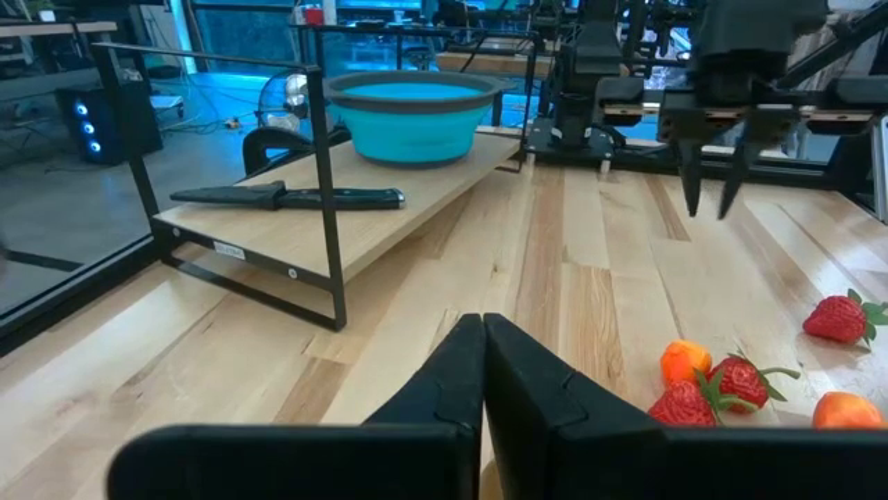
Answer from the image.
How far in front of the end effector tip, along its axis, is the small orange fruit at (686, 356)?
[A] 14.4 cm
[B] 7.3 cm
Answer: A
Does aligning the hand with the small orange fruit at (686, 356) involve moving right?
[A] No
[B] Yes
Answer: B
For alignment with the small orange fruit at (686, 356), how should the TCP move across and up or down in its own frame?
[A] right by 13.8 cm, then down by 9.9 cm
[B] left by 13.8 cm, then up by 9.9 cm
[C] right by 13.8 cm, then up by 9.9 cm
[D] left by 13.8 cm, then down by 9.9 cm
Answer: A
